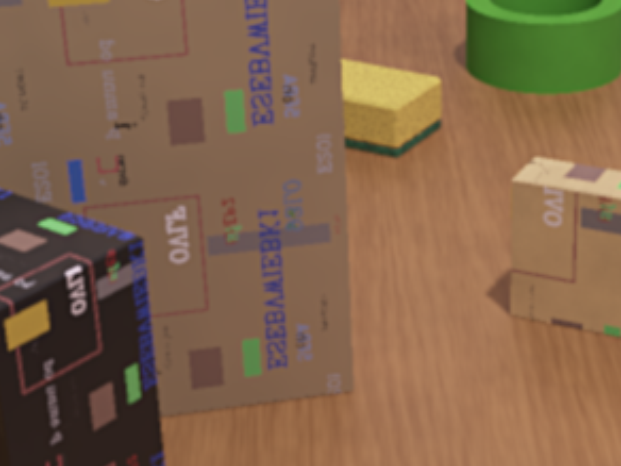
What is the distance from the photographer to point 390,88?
106.7cm

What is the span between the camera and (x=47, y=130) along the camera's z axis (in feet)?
2.404

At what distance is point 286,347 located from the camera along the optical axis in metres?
0.795

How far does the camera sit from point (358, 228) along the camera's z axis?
969mm

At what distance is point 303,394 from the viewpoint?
0.807m

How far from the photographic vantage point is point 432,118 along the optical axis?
1.082m
